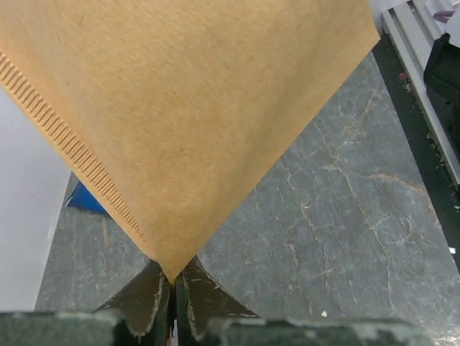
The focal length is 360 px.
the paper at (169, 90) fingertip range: 78 mm
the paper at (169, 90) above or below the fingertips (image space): above
